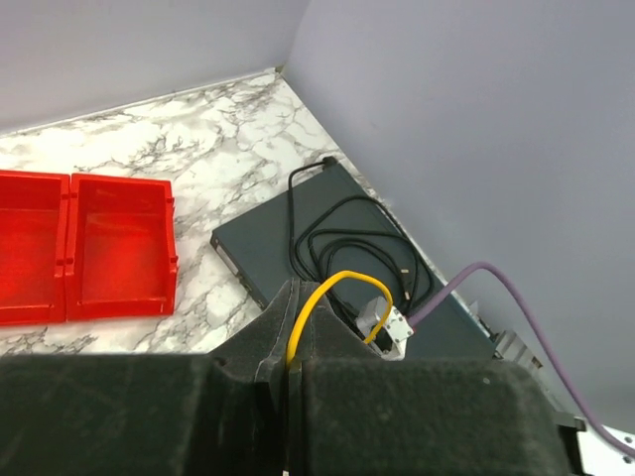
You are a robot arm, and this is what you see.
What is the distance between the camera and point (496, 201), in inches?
The camera is 26.7 inches from point (496, 201).
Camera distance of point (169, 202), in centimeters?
That's 52.5 centimeters.
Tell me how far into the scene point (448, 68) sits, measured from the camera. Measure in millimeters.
Looks like 632 millimeters.
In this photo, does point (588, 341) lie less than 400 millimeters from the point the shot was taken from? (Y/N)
N
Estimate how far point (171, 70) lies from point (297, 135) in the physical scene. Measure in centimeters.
25.7 centimeters or so.
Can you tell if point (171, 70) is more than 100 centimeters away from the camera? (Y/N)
N
